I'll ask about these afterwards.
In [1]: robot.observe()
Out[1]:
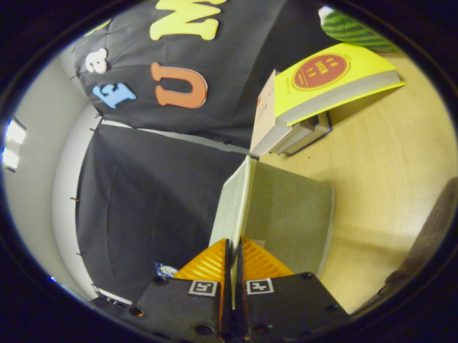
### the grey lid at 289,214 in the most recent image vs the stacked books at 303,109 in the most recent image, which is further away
the stacked books

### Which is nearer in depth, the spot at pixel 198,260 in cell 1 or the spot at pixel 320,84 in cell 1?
the spot at pixel 198,260 in cell 1

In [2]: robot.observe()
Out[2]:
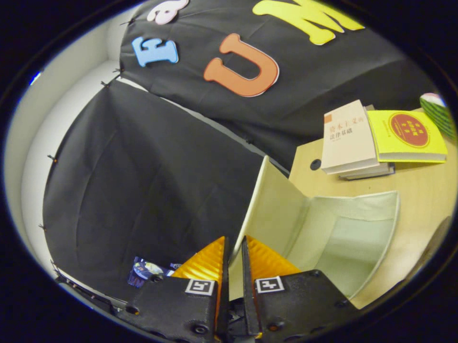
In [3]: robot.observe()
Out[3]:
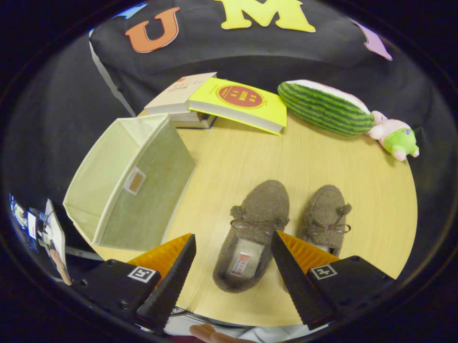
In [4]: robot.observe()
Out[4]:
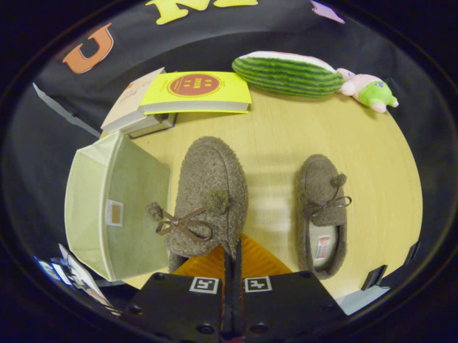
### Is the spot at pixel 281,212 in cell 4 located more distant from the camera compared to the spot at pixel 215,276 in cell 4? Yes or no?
yes

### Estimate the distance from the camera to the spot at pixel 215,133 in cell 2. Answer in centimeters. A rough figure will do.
88 cm

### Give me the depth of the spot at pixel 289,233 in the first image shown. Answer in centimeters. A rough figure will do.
16 cm

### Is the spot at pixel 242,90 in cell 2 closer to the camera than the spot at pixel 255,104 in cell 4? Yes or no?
no

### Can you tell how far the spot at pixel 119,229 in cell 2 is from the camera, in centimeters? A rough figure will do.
72 cm

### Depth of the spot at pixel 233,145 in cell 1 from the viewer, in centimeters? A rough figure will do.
102 cm

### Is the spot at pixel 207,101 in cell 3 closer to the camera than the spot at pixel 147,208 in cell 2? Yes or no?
yes

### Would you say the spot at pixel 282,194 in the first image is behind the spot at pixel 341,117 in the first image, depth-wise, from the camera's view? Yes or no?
no

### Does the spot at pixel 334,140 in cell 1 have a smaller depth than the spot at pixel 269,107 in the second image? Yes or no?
yes

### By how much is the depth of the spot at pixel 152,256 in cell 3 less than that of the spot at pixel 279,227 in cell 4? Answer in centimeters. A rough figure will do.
13 cm

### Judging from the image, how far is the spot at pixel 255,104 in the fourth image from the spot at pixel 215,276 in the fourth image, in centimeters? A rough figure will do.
35 cm

